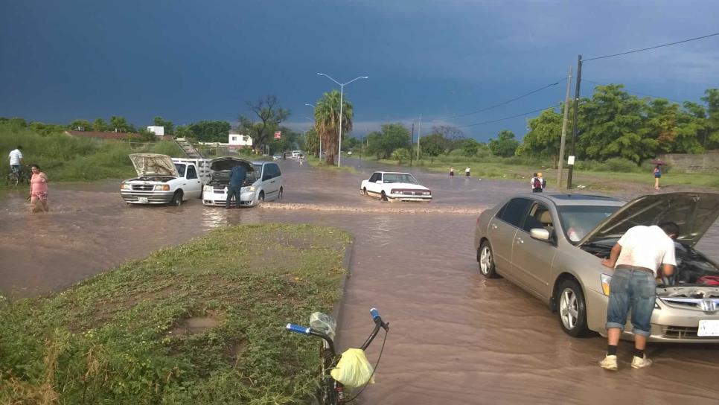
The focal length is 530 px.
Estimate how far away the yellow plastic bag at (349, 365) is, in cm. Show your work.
Opposite edges: (330, 371), (373, 371)
True span ≈ 25.5 cm
Apparent span = 373 − 330 = 43 px
Depth = focal length × true span ÷ apparent span = 530 × 25.5 ÷ 43 = 314.3 cm
